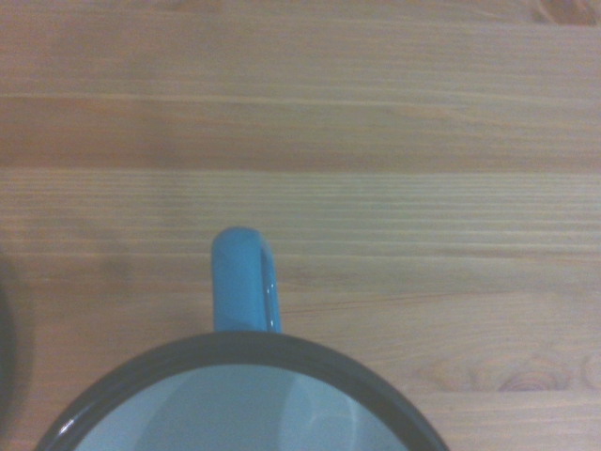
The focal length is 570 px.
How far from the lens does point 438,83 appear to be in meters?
0.296

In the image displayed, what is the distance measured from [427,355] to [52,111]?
21.2 centimetres

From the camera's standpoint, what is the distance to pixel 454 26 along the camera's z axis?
30.4 centimetres

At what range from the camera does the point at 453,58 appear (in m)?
0.300

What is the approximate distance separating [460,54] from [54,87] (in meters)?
0.205

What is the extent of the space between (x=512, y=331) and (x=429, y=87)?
0.423 ft

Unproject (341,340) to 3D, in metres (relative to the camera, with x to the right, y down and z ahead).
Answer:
(0.020, 0.050, 0.264)

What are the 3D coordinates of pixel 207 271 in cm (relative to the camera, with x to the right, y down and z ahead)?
(-4.2, 1.8, 26.4)

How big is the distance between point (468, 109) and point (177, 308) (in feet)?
0.581

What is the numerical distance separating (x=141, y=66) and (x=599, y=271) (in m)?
0.248

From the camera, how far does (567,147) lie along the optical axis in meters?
0.296

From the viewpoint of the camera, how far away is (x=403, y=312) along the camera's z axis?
271 millimetres

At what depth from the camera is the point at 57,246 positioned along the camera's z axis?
0.851 feet

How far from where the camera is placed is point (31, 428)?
0.798ft

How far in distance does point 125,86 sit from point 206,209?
7.2cm

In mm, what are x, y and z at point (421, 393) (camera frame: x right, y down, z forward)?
(57, 74, 263)

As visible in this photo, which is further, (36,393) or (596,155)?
(596,155)

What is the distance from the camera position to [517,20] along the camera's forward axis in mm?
309

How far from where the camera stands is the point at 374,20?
0.300 m
